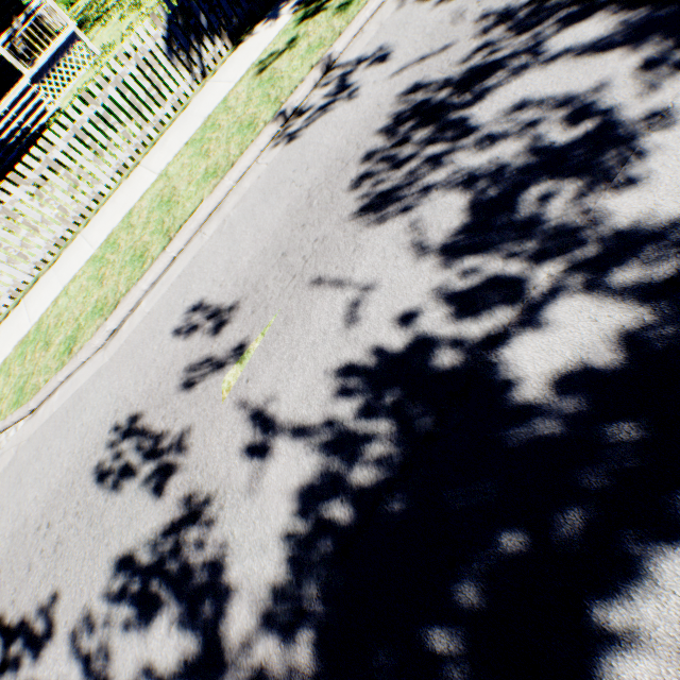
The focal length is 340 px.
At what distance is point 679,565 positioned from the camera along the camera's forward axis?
1.67 m

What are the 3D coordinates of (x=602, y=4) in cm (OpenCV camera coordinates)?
(258, -329, 334)

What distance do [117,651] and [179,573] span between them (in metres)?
0.79

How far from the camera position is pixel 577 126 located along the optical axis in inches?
115

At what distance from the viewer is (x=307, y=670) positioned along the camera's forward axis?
2182 millimetres

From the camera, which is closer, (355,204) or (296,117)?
(355,204)

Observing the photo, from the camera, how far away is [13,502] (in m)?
4.25

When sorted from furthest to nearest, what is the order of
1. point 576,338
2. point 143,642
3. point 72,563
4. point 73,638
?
1. point 72,563
2. point 73,638
3. point 143,642
4. point 576,338

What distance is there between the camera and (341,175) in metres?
4.05

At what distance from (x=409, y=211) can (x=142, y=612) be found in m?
4.29

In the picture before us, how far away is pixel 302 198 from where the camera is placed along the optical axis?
4215 mm

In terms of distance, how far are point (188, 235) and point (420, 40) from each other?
4075 millimetres

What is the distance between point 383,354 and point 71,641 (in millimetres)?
3786

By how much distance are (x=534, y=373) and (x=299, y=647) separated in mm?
2410

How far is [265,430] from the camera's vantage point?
3.06 m

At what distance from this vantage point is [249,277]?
13.3 ft

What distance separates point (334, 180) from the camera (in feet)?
13.4

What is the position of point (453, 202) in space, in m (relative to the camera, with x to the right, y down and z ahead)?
(1.05, -1.28, 3.17)

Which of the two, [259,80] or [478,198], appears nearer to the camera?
[478,198]

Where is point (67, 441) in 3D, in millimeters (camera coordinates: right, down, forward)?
(-3416, 1272, 4262)

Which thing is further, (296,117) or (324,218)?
(296,117)

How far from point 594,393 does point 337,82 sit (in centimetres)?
525

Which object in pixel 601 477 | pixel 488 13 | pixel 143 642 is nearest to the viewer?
pixel 601 477
